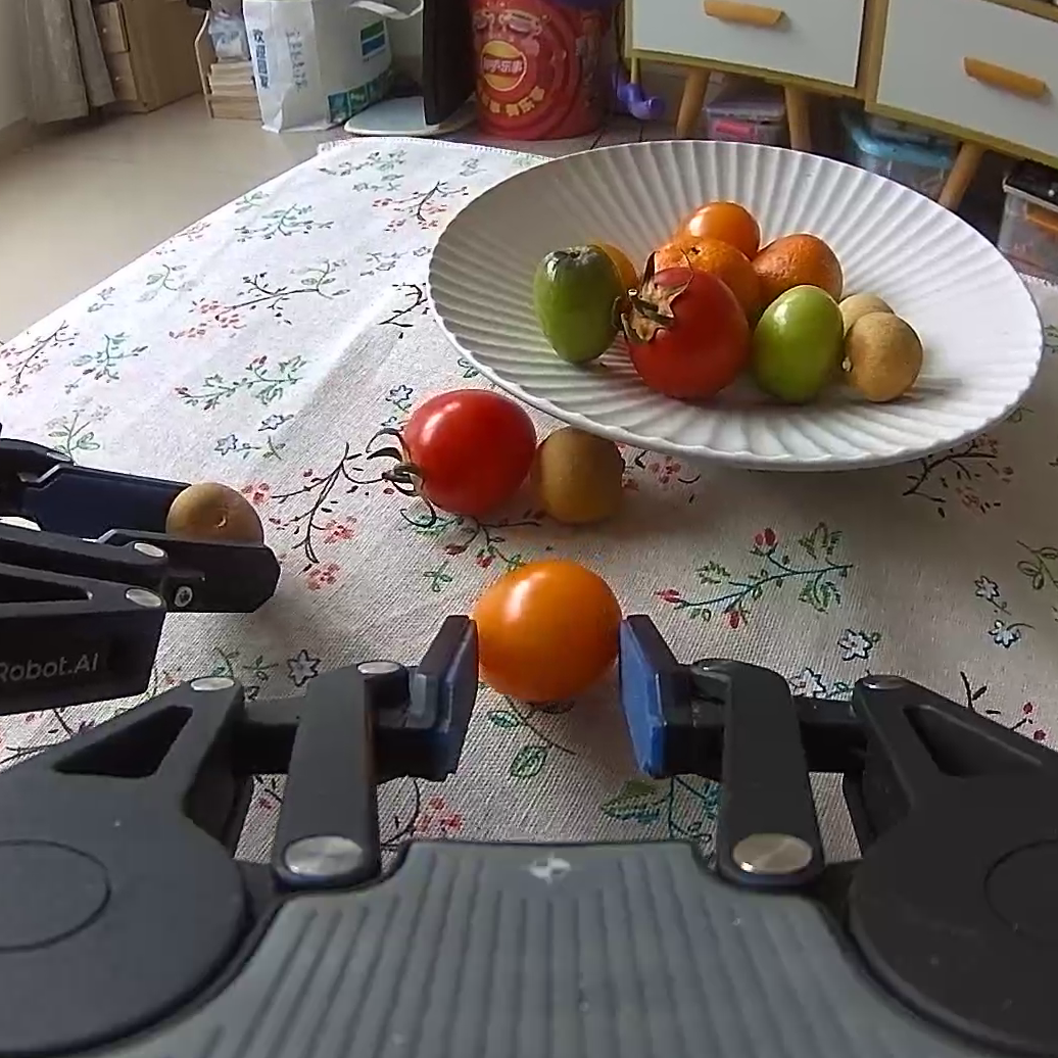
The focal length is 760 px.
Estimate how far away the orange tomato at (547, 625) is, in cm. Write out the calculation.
Actual size ≈ 2.8 cm
Endpoints: (538, 561), (559, 702)
Size in pixels = √((559 − 538)² + (702 − 561)²) = 143 px
Depth = focal length × actual size ÷ size in pixels = 760 × 2.8 ÷ 143 = 14.9 cm
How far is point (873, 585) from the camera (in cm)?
19.2
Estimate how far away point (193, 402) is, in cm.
26.7
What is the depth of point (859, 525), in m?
0.21
